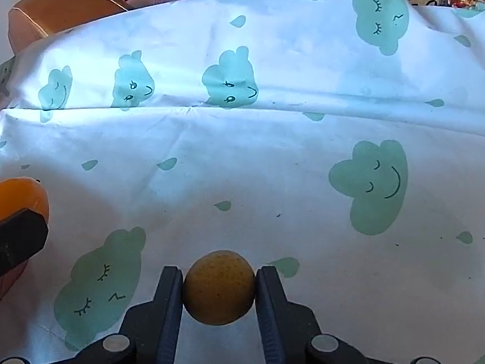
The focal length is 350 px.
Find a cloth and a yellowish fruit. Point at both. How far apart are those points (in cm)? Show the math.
Cloth: at (325, 137), depth ≈ 20.4 cm
Yellowish fruit: at (219, 287), depth ≈ 11.0 cm
Offset in the image plane ≈ 9.1 cm
Depth offset = 20.4 - 11.0 = 9.4 cm
Straight-line distance = sqrt(offset in the image plane^2 + depth offset^2) = sqrt(9.1^2 + 9.4^2) = 13.1 cm
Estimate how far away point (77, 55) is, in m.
0.306
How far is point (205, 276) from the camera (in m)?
0.113
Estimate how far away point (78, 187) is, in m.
0.221
